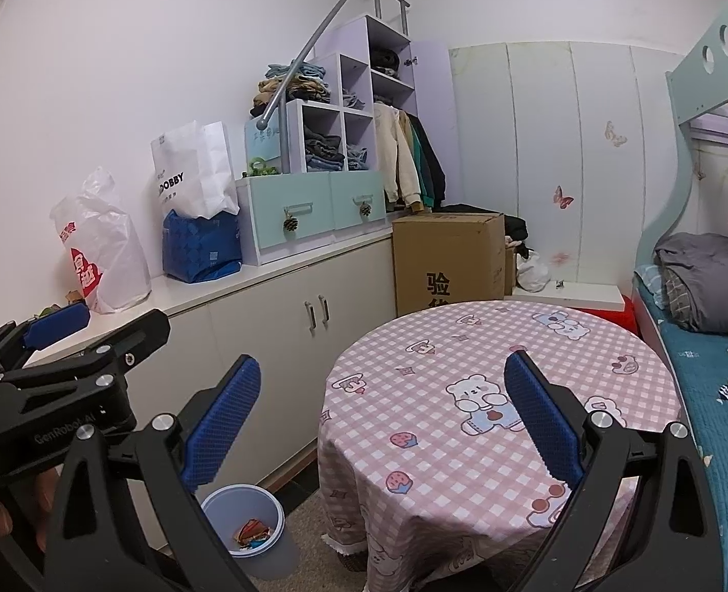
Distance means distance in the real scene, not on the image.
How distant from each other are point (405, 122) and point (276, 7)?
39.76 inches

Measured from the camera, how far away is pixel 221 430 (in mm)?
83

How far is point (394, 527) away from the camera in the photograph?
0.263 metres

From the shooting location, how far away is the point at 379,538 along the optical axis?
0.285 m

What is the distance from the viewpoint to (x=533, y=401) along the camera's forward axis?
0.283 feet

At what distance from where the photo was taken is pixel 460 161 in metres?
1.741

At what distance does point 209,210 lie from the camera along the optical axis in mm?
829

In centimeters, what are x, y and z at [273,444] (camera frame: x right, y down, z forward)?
(-32.4, 53.0, 100.0)

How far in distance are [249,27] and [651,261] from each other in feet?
8.090

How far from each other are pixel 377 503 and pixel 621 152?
6.288 ft

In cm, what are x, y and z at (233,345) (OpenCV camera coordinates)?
(-37.3, 14.6, 84.4)

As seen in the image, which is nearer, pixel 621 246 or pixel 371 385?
pixel 371 385

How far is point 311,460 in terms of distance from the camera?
45.22 inches

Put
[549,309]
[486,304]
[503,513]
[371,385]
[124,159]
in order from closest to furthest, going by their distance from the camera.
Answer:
[503,513] < [371,385] < [549,309] < [486,304] < [124,159]

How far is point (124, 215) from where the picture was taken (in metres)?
0.668

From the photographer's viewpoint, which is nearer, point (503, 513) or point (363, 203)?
point (503, 513)

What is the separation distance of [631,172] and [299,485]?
219.4 cm

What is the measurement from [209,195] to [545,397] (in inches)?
37.77

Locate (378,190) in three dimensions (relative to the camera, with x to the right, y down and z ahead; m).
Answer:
(0.064, -0.497, 1.431)

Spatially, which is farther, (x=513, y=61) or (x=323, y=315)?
(x=513, y=61)

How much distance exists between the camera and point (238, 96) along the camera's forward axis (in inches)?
44.61

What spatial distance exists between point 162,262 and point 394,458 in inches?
43.04

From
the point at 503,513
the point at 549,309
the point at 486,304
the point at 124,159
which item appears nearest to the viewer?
the point at 503,513
